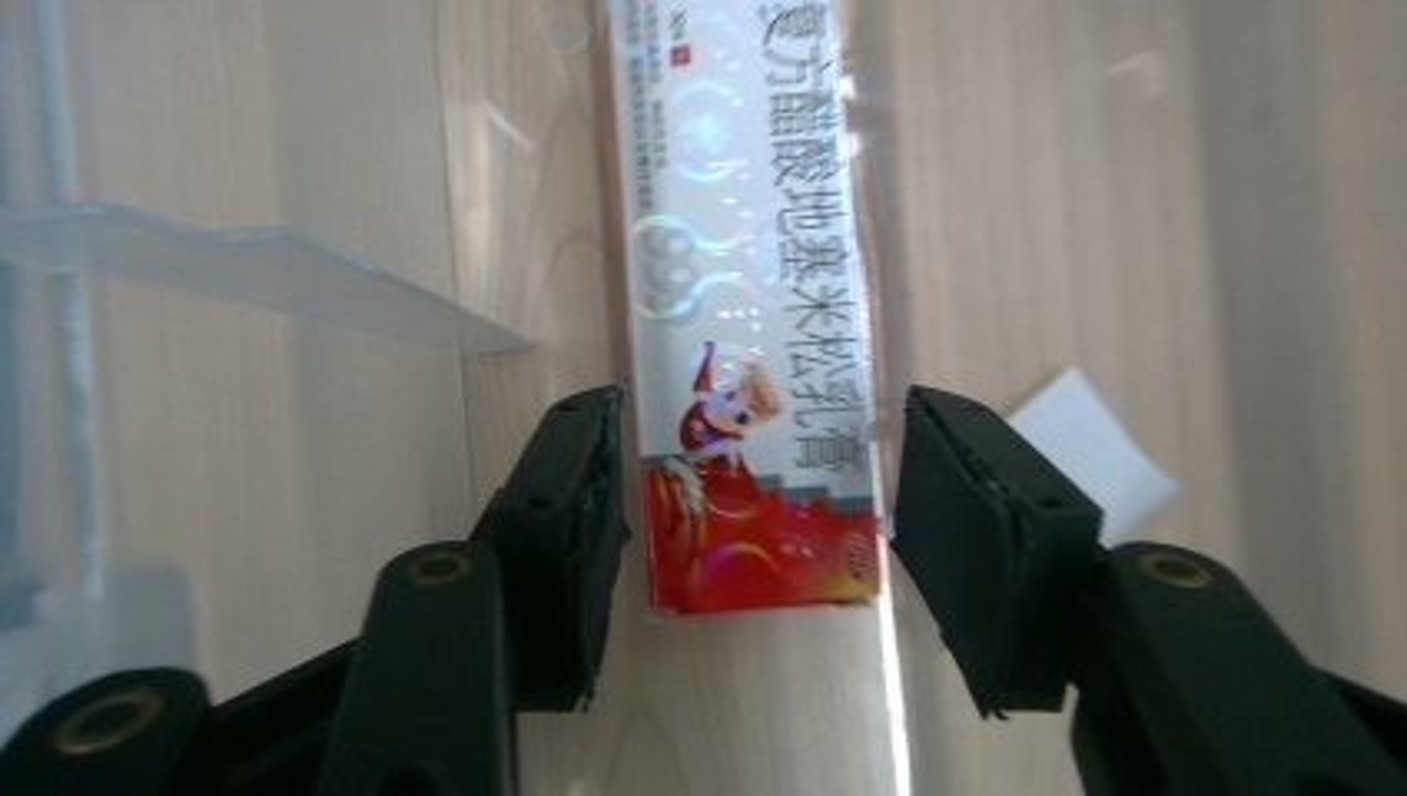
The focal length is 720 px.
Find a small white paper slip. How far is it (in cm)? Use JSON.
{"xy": [1066, 422], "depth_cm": 14.6}
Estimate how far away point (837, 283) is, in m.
0.10
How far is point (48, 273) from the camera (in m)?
0.15
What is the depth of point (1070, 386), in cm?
14.7
